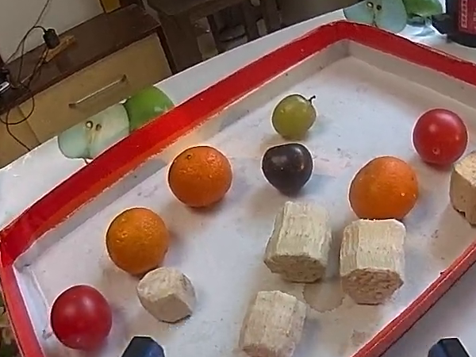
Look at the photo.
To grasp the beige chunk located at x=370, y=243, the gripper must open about 1.1 in.
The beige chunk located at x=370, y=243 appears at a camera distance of 8.2 in.
